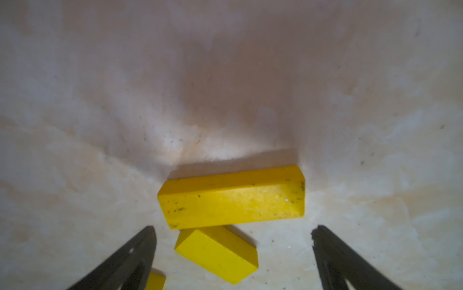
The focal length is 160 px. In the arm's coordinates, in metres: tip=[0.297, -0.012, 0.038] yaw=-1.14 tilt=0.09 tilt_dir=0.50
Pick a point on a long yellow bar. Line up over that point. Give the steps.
Long yellow bar: at (232, 198)
Where the gripper would land: (233, 218)
Gap right in the image ≈ -0.002 m
Gap up in the image ≈ 0.015 m
Image right, in the arm's axes = (cos(yaw), sin(yaw)) = (cos(-1.14), sin(-1.14)) = (0.418, -0.909)
Image up, in the arm's axes = (-sin(yaw), cos(yaw)) = (0.909, 0.418)
Move = gap right × image right + gap up × image up = -0.002 × (0.418, -0.909) + 0.015 × (0.909, 0.418) = (0.013, 0.008) m
Goal = tip + move = (0.297, -0.012) + (0.013, 0.008) = (0.310, -0.004) m
Distance to move = √(0.013² + 0.008²) = 0.015 m
Lined up before moving (within 0.02 m)? 0.015 < 0.02, so yes
